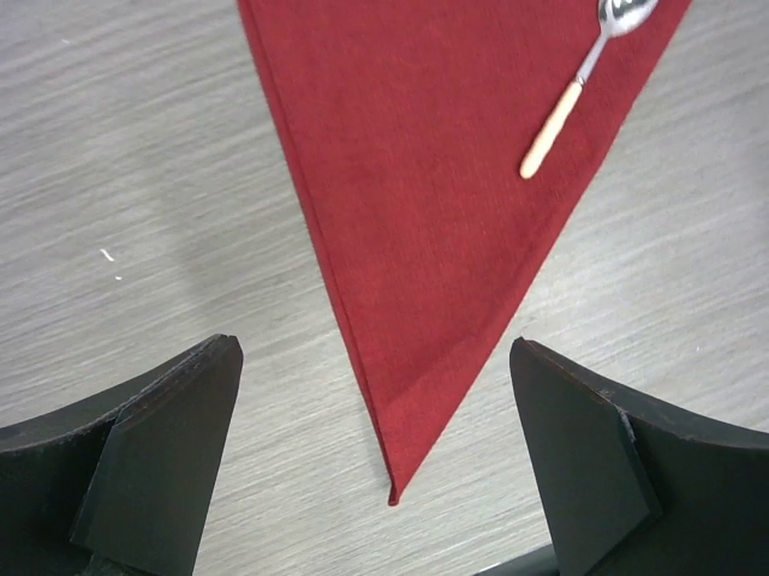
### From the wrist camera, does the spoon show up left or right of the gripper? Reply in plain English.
Compared with the jaws, the spoon is off to the right.

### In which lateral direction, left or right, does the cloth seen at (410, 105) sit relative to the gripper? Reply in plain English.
Aligning the TCP with the cloth requires a shift to the right.

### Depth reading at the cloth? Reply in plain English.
Looking through the camera, the cloth is about 0.333 m away.

